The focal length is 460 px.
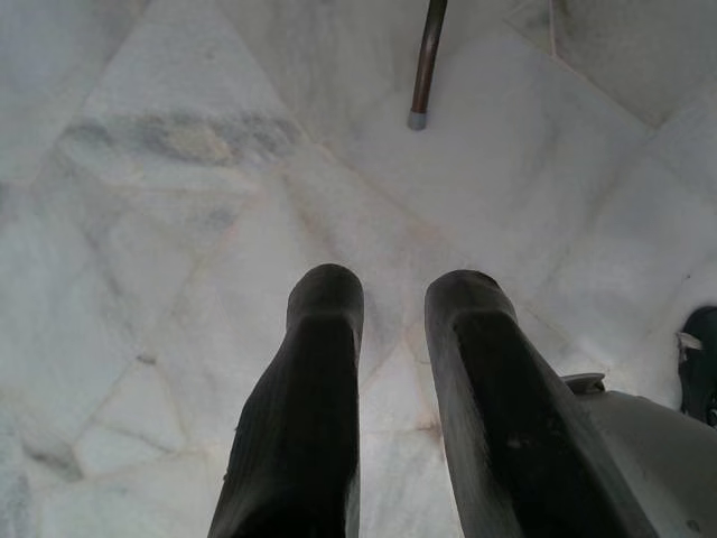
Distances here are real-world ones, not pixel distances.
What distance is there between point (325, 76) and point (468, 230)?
0.290 meters

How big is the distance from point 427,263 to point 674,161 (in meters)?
0.335

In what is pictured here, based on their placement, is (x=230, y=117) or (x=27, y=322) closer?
(x=230, y=117)

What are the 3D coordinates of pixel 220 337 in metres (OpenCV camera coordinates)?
(-0.206, 0.106, 0.669)

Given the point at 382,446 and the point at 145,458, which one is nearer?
the point at 382,446

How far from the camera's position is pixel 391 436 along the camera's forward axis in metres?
0.636

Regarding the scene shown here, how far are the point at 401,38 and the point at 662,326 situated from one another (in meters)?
0.512

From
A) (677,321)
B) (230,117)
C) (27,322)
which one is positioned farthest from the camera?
(27,322)

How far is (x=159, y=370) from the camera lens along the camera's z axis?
0.687 m

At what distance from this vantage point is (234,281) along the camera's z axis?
0.662 m

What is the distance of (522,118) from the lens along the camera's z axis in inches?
23.37

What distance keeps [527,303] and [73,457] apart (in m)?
0.733

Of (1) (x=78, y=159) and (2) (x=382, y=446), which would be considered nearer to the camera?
(2) (x=382, y=446)

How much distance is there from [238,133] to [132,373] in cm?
39.8

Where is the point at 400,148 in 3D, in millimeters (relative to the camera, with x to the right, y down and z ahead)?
(54, -159, 617)

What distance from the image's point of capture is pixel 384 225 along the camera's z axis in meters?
0.624

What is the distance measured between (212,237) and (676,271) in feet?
2.055

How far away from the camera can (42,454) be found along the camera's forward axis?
72.7 centimetres

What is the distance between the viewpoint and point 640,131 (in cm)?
57.3

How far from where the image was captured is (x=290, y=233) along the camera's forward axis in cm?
64.4

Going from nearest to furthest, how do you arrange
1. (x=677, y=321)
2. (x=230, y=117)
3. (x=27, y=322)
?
(x=677, y=321), (x=230, y=117), (x=27, y=322)

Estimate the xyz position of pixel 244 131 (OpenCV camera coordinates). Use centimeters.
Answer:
(-16.5, -19.1, 65.0)

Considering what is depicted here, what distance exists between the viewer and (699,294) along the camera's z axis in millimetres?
570
